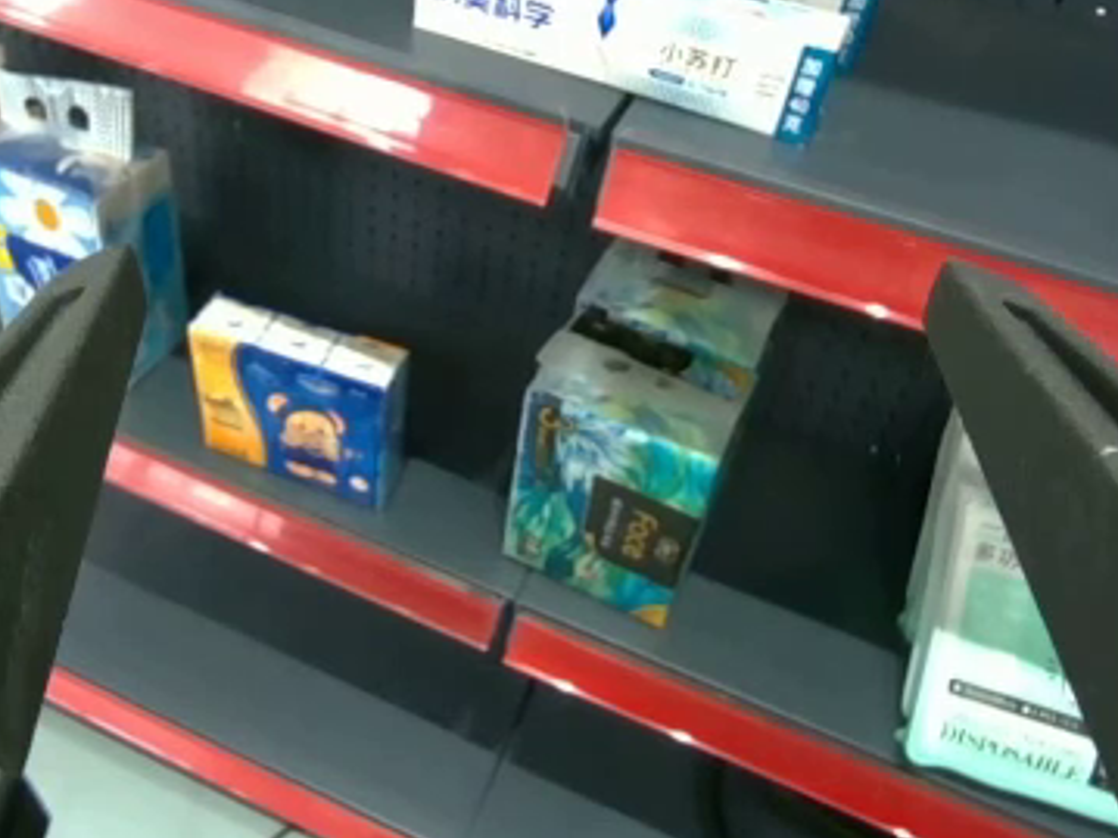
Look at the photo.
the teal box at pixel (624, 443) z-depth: 0.66 m
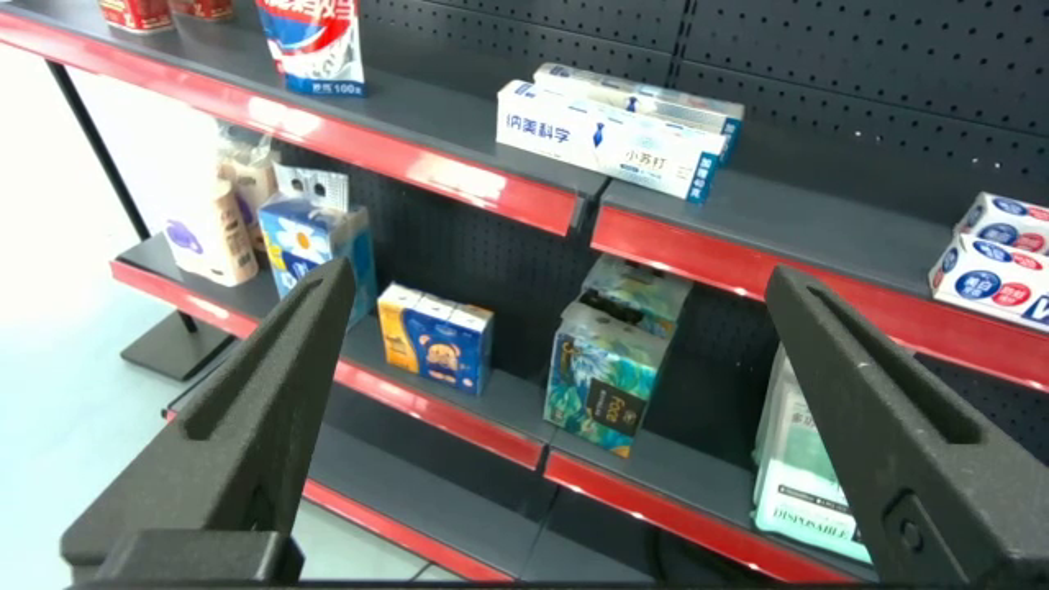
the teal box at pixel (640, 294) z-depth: 0.72 m
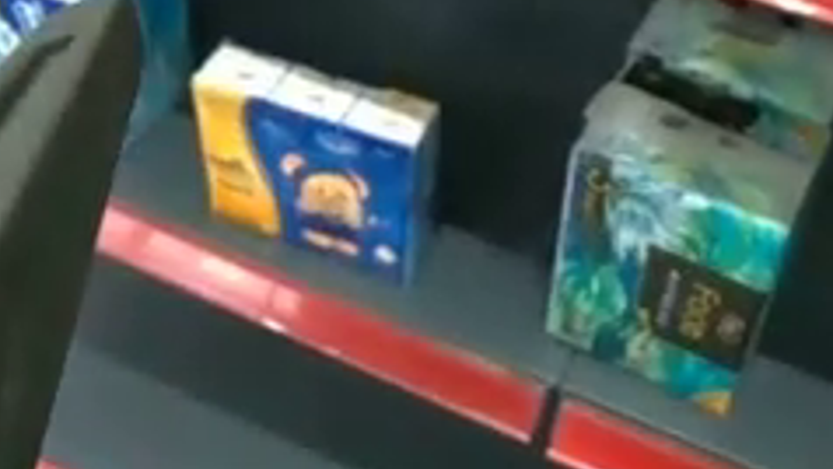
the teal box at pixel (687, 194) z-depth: 0.65 m
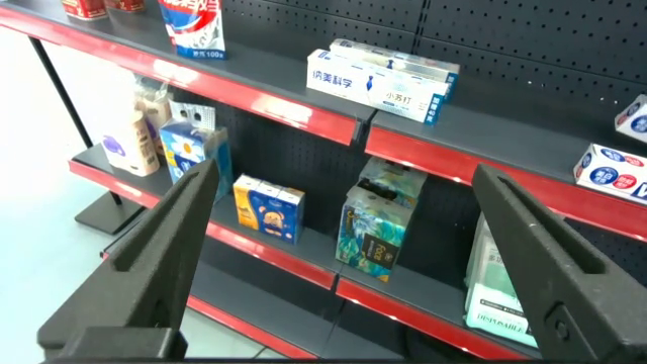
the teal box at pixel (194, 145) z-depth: 0.77 m
